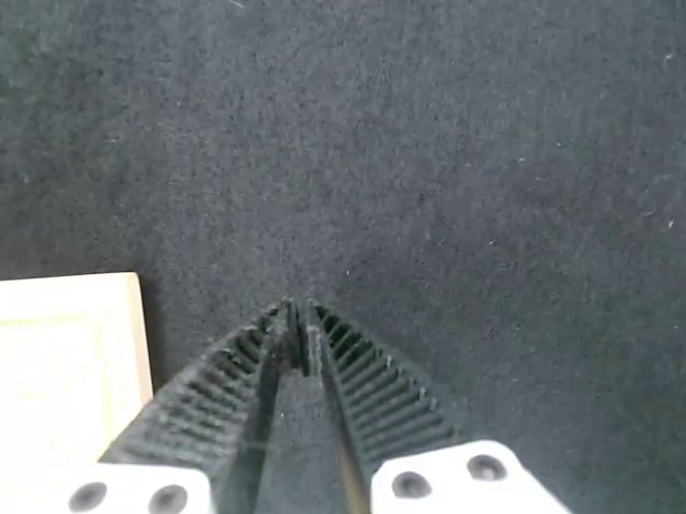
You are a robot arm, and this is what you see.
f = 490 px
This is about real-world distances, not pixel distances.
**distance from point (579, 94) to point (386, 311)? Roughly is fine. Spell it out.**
three inches

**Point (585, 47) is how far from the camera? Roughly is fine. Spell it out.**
five inches

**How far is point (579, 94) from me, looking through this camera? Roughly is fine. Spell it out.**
six inches

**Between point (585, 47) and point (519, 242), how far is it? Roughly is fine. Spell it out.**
two inches

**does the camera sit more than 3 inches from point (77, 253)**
yes

